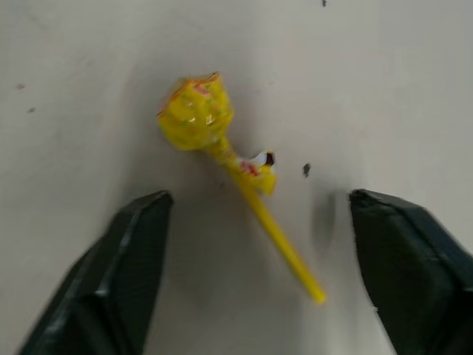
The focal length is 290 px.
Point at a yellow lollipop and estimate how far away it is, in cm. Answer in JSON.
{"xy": [222, 151], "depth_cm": 9.7}
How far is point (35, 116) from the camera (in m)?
0.095
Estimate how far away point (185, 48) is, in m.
0.109
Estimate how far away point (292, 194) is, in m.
0.105
